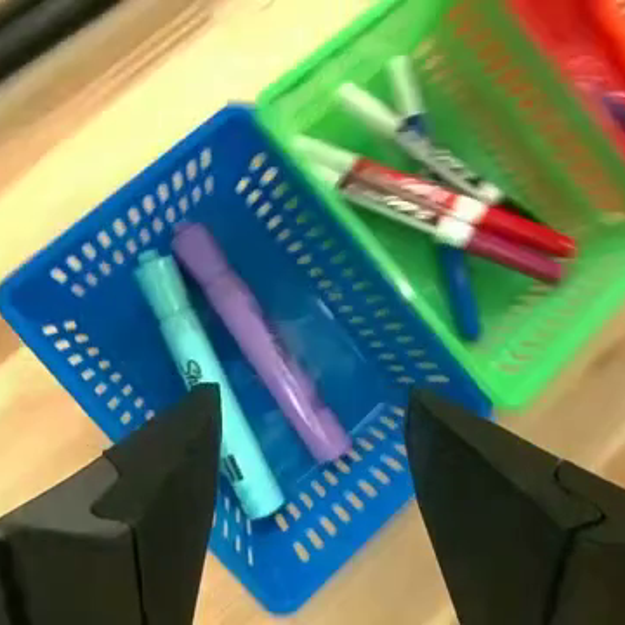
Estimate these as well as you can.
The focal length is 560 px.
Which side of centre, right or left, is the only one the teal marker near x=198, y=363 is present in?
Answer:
left
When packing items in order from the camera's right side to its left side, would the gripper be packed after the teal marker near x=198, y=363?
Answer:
no
